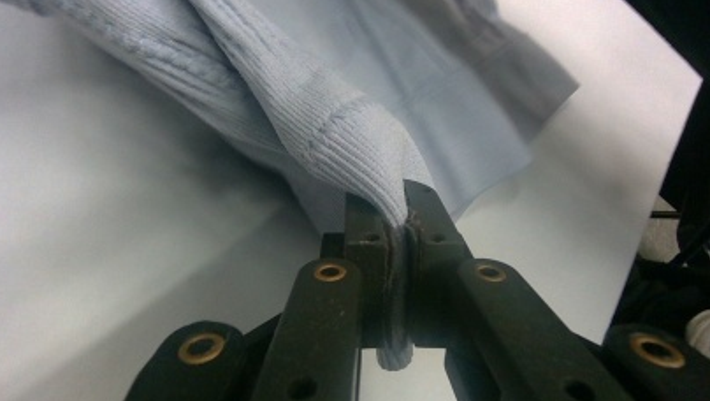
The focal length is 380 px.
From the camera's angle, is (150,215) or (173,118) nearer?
(150,215)

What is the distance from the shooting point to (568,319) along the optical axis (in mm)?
189

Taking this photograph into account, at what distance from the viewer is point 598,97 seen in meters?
0.306

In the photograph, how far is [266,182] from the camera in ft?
0.524

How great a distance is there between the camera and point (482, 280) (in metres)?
0.070

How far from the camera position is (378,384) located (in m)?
0.139

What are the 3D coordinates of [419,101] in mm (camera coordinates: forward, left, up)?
(205, -34, 53)

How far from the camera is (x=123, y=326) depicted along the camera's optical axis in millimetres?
118

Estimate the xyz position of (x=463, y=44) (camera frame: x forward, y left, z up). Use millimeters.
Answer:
(238, -68, 97)

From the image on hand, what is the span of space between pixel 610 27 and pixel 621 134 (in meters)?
0.158

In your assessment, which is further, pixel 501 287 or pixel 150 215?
pixel 150 215

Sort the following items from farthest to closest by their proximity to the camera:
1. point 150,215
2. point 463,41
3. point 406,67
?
point 463,41 → point 406,67 → point 150,215

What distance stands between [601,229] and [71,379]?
265 mm

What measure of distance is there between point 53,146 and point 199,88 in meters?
0.071

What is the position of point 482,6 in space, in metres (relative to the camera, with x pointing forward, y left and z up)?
(0.270, -0.090, 0.138)

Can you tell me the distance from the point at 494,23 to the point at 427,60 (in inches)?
3.33

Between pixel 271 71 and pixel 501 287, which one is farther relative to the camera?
pixel 271 71

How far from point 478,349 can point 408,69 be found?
17.8 centimetres

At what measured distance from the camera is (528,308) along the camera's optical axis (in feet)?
0.206

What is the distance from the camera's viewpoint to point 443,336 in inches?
3.19

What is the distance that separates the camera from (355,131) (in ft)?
0.316

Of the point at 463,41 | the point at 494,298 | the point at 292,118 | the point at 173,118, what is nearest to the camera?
the point at 494,298

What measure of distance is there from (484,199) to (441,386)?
9.8 cm
